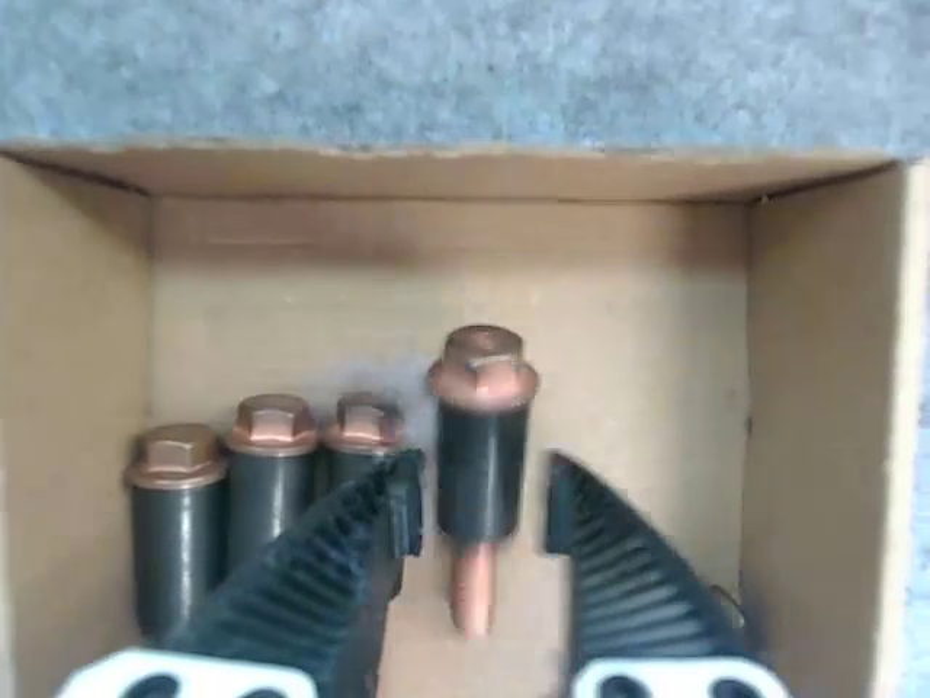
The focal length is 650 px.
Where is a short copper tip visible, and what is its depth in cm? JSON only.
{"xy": [276, 425], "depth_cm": 13.6}
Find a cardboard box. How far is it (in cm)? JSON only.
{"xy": [715, 309], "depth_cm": 15.9}
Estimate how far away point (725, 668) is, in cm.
7.6
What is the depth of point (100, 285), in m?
0.126
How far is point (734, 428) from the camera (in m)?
0.162
